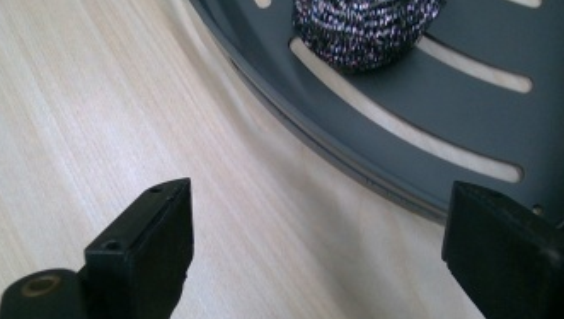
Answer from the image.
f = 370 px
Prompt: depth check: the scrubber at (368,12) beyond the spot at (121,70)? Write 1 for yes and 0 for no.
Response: 0

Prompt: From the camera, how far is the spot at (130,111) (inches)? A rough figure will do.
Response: 7 in

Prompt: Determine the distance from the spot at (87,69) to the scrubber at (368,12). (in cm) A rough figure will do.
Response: 14 cm

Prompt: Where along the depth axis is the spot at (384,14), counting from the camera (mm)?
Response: 136 mm

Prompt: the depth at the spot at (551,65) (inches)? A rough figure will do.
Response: 7 in

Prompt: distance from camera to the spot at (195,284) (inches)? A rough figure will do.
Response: 6 in

